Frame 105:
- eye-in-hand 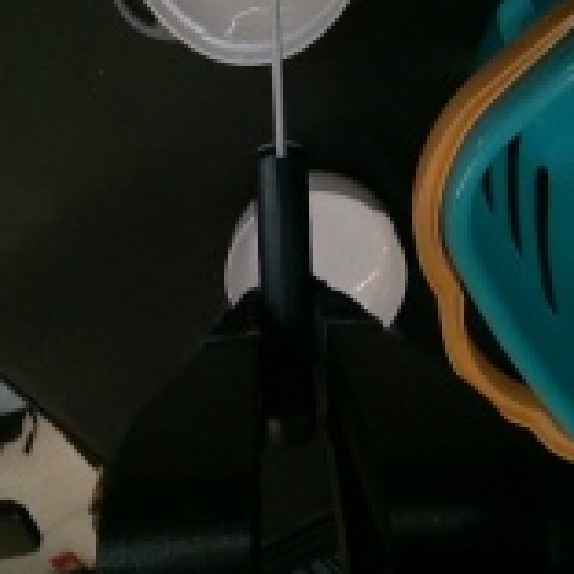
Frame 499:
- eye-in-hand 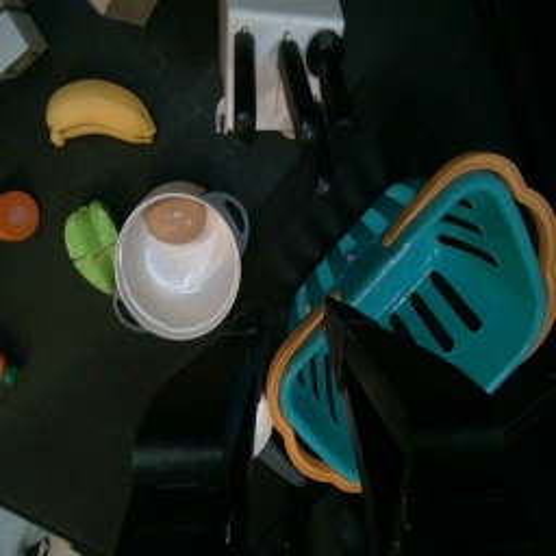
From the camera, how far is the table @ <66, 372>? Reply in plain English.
The table @ <66, 372> appears at a camera distance of 15.8 inches.
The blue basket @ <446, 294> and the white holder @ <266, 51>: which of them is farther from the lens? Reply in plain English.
Between the blue basket @ <446, 294> and the white holder @ <266, 51>, the object deeper in the scene is the blue basket.
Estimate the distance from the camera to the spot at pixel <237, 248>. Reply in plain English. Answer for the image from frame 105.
The camera is separated from the spot at pixel <237, 248> by 14.4 inches.
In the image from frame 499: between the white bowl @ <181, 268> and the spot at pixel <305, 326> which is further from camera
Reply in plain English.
Between the white bowl @ <181, 268> and the spot at pixel <305, 326>, the greater distance from the camera belongs to the white bowl @ <181, 268>.
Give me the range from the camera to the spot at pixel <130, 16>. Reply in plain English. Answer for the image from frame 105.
The z-distance from the camera to the spot at pixel <130, 16> is 10.7 inches.
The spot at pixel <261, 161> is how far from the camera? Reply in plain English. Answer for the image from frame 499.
The depth at the spot at pixel <261, 161> is 14.0 inches.
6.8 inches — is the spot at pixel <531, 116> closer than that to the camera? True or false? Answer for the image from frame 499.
false
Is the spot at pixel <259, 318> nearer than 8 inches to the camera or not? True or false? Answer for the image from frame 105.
true
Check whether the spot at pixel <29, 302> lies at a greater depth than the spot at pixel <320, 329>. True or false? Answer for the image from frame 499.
true
